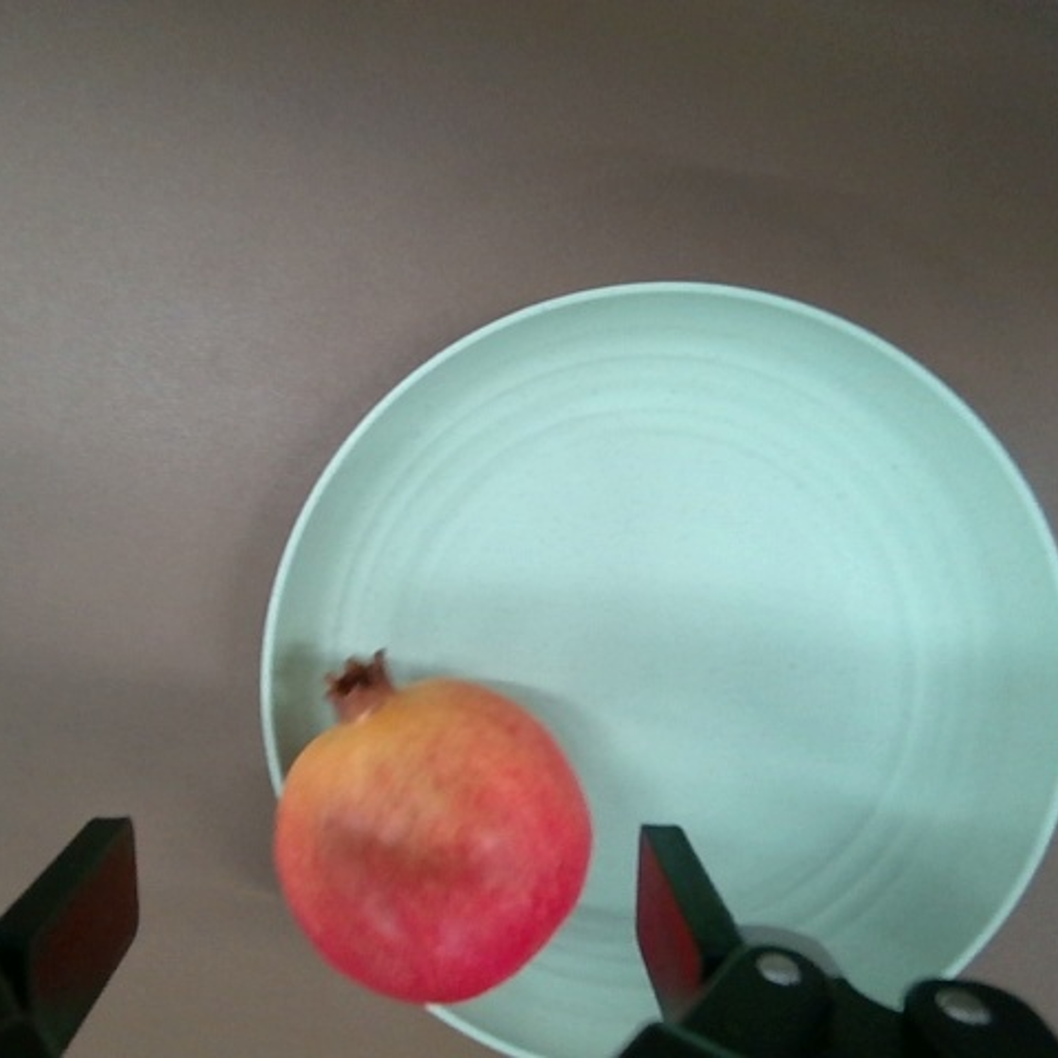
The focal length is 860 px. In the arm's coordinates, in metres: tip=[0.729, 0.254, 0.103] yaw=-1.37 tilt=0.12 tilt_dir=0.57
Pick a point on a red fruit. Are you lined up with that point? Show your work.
Red fruit: at (433, 832)
Spot straight below the gripper: (407, 796)
Offset right in the picture ≈ 0.005 m
Offset up in the picture ≈ -0.008 m
Picture right, in the arm's axes = (cos(yaw), sin(yaw)) = (cos(-1.37), sin(-1.37)) = (0.199, -0.980)
Picture up, in the arm's axes = (-sin(yaw), cos(yaw)) = (0.980, 0.199)
Move = offset right · picture right + offset up · picture up = 0.005 · (0.199, -0.980) + (-0.008) · (0.980, 0.199) = (-0.007, -0.006) m
New position = tip + move = (0.729, 0.254) + (-0.007, -0.006) = (0.722, 0.248) m
Length of the move = √((-0.007)² + (-0.006)²) = 0.009 m
Lined up (within 0.02 m)? 0.009 < 0.02, so yes
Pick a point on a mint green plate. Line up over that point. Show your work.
Mint green plate: at (688, 516)
Spot straight below the gripper: (407, 796)
Offset right in the picture ≈ 0.081 m
Offset up in the picture ≈ 0.063 m
Picture right, in the arm's axes = (cos(yaw), sin(yaw)) = (cos(-1.37), sin(-1.37)) = (0.199, -0.980)
Picture up, in the arm's axes = (-sin(yaw), cos(yaw)) = (0.980, 0.199)
Move = offset right · picture right + offset up · picture up = 0.081 · (0.199, -0.980) + 0.063 · (0.980, 0.199) = (0.078, -0.067) m
New position = tip + move = (0.729, 0.254) + (0.078, -0.067) = (0.807, 0.187) m
Length of the move = √(0.078² + (-0.067)²) = 0.103 m
Already lined up (within 0.02 m)? 0.103 ≥ 0.02, so no
